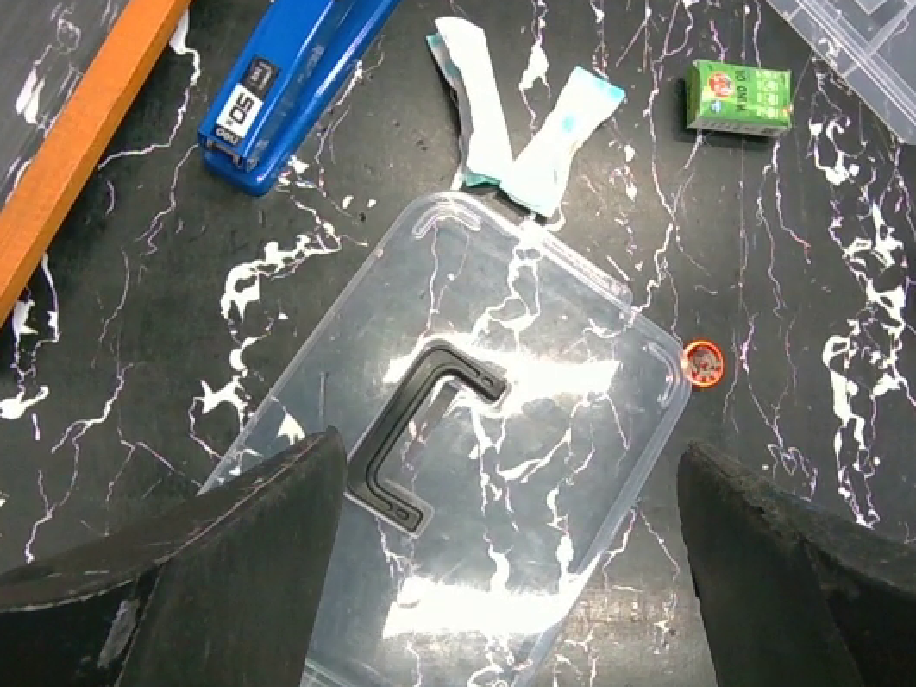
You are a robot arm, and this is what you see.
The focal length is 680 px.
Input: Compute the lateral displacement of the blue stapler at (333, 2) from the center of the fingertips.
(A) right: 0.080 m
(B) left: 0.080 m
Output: (B)
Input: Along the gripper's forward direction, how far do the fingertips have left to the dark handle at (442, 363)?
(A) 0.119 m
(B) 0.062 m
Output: (A)
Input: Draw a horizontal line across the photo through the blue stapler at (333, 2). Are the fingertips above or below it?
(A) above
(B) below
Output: (B)
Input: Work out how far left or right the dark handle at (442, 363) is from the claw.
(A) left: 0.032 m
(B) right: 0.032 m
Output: (A)
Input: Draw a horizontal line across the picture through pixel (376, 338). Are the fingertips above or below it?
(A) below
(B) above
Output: (A)
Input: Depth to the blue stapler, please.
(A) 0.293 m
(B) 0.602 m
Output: (A)
